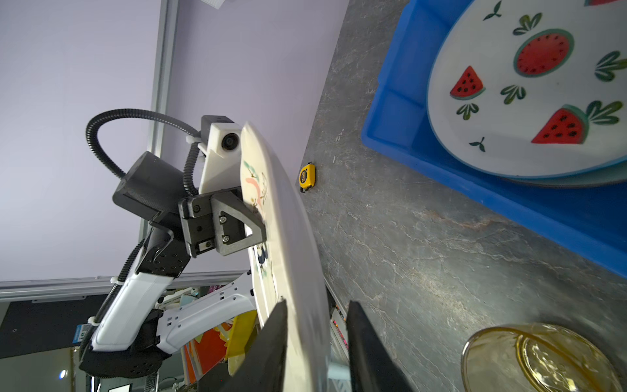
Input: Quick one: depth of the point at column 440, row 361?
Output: Approximately 28.2 centimeters.
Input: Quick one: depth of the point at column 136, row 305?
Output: Approximately 33.7 centimeters.
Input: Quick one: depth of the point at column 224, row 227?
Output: Approximately 24.4 centimeters.
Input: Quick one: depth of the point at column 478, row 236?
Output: Approximately 26.3 centimeters.
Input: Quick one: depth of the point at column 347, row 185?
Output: Approximately 48.5 centimeters.
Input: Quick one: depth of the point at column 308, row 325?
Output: Approximately 7.6 centimeters.
